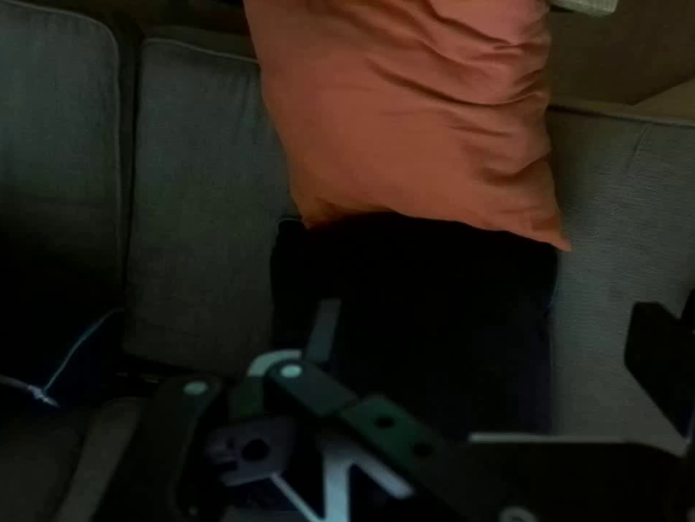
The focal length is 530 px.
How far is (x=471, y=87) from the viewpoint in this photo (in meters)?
0.546

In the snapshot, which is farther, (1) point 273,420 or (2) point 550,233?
(2) point 550,233

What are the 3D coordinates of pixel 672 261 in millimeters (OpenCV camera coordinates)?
(384, 0, 603)

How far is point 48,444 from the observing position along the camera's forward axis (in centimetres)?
83.1

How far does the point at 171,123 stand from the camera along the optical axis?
829 mm

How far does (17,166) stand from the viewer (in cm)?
81.2

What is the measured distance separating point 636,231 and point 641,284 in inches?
2.53

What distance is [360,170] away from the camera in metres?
0.658

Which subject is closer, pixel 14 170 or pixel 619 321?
pixel 619 321

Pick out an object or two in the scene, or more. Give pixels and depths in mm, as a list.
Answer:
- dark pillow (423, 327): 679 mm
- orange pillow (415, 115): 578 mm

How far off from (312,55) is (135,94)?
355 mm

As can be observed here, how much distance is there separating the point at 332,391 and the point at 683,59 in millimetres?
1431

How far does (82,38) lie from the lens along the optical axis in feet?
2.491

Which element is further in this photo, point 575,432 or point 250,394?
point 575,432

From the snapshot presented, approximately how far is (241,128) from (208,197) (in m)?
0.124

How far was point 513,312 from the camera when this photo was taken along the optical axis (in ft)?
2.234

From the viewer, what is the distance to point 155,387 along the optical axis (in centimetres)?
100.4

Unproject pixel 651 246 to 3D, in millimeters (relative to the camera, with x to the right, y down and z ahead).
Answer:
(361, -18, 608)
